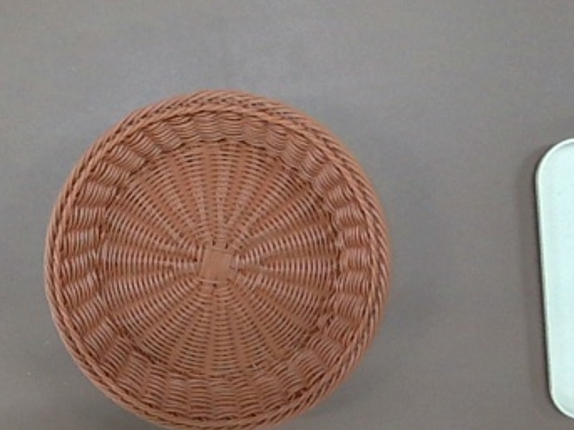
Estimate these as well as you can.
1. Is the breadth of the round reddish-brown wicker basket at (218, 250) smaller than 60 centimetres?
yep
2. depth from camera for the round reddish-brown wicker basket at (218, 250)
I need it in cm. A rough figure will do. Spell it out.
fifty-nine centimetres
